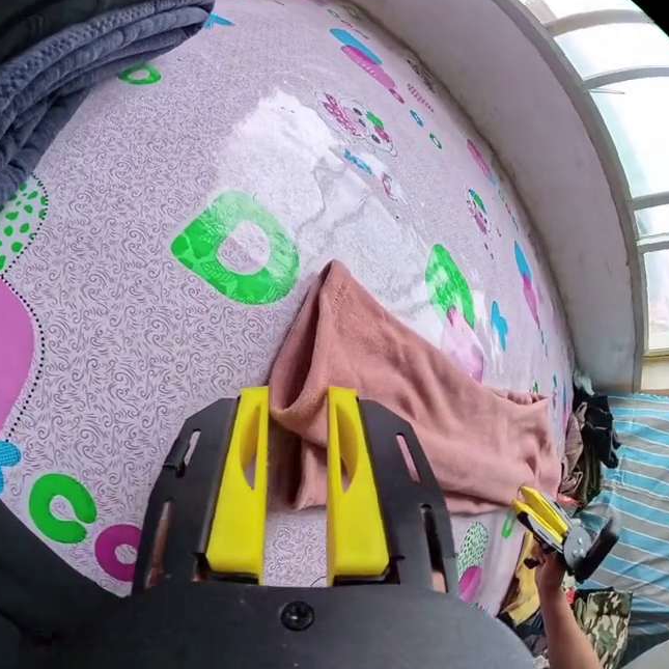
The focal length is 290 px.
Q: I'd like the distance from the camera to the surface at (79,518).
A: 97 millimetres
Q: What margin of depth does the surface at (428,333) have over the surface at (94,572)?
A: 242 millimetres
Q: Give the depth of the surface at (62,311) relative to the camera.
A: 120 millimetres
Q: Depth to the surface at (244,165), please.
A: 220 millimetres
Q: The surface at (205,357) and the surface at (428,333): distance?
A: 249 millimetres
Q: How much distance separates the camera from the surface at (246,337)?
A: 189 millimetres
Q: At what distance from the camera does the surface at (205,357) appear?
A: 169 millimetres
